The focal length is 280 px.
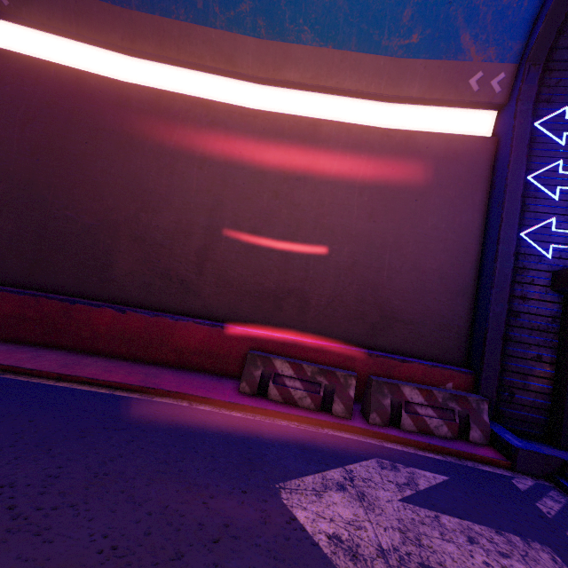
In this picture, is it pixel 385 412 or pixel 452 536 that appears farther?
pixel 385 412

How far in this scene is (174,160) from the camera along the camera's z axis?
26.9ft

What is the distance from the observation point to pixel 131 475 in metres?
3.33

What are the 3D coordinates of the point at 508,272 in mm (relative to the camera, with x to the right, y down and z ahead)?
(5350, -264, 6754)

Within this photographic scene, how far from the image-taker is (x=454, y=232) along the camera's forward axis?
7.75 m

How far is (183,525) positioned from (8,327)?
7375 millimetres

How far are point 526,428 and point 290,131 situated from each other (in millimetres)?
9646

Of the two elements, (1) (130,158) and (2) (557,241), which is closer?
(2) (557,241)

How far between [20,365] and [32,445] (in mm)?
3056

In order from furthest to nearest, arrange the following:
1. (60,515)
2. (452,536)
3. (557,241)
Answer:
(557,241), (452,536), (60,515)

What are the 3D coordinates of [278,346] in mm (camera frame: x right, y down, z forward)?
(-150, 1622, 7363)

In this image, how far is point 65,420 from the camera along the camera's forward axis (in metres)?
4.24

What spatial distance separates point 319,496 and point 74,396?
4480 mm

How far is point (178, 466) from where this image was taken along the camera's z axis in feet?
11.9

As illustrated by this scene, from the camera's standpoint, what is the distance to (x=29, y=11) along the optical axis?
7.52m

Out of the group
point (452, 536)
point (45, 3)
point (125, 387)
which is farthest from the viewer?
point (45, 3)

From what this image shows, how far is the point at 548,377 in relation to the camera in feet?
21.6

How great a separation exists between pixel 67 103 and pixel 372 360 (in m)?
10.9

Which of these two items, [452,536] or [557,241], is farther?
[557,241]

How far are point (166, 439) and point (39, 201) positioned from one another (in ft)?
25.0

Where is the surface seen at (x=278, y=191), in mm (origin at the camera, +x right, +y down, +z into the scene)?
(-167, -2686, 8227)

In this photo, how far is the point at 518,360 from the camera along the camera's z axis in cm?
673

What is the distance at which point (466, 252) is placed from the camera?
7672 millimetres
